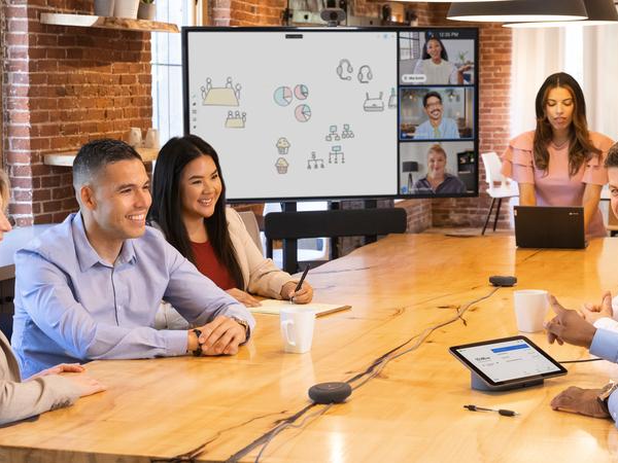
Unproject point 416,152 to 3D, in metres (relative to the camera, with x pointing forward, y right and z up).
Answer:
(5.62, 0.53, 0.39)

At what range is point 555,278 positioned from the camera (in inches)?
160

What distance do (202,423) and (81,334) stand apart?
745mm

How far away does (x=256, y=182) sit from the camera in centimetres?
551

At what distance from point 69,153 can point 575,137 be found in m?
2.64

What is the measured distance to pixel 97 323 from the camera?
2.84 m

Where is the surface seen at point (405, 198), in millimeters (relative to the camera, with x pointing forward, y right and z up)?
(5706, 485, 169)

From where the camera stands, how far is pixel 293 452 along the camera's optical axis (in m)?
1.97

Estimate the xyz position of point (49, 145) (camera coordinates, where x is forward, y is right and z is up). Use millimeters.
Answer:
(5992, -1361, 452)

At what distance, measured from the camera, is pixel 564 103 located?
5155mm

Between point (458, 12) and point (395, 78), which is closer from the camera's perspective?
point (458, 12)

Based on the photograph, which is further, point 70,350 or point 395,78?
point 395,78

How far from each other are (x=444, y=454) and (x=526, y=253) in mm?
2890

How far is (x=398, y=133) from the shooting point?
5.60 meters

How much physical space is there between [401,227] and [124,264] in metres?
2.38

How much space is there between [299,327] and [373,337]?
306mm

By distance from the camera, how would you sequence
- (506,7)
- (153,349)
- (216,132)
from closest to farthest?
(153,349), (506,7), (216,132)

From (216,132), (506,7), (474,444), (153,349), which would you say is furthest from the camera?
(216,132)

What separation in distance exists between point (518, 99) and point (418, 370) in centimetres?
1000

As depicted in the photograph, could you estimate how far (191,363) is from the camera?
8.94 ft

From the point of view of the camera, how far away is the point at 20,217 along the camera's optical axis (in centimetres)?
593

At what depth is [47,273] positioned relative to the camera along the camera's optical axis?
2.92 m

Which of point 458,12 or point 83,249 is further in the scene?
point 458,12
